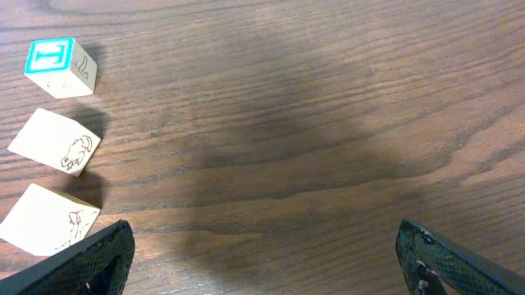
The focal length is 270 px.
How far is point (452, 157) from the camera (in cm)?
18.6
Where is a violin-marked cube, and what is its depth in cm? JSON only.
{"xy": [61, 66], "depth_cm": 17.7}
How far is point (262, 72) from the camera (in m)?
0.214
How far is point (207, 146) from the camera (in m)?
0.191
